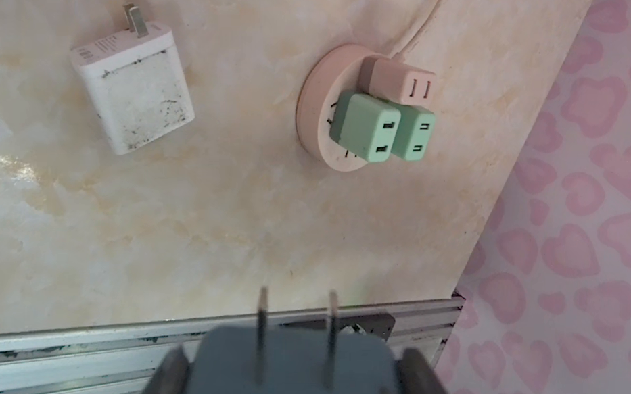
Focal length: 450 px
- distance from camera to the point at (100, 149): 27.9 cm
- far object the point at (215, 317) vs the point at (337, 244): the point at (337, 244)
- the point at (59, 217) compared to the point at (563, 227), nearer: the point at (59, 217)
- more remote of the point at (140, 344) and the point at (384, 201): the point at (384, 201)
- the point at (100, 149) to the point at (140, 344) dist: 16.5 cm
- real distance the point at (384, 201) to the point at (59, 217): 33.1 cm
